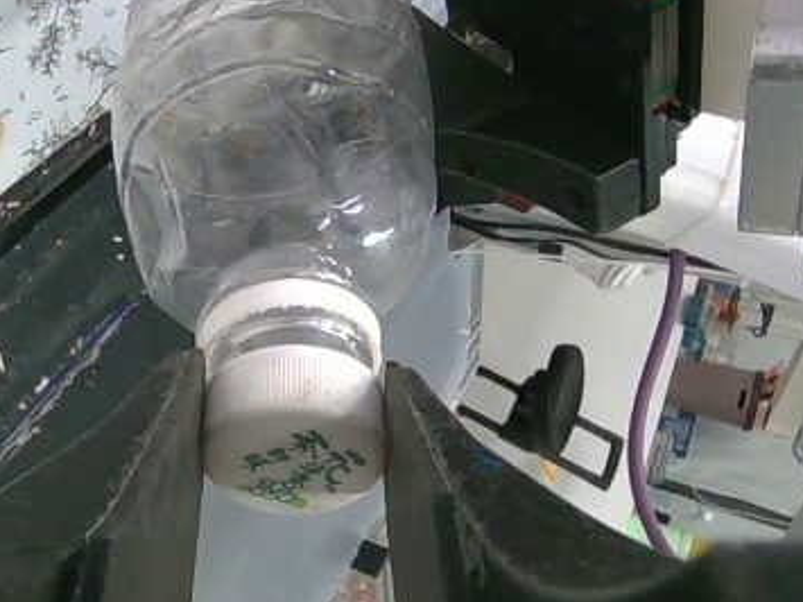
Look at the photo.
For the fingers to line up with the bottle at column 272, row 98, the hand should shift 0.5 cm to the left.
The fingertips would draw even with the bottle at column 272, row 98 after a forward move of 5.2 cm.
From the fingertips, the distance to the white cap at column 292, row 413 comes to 2.0 cm.
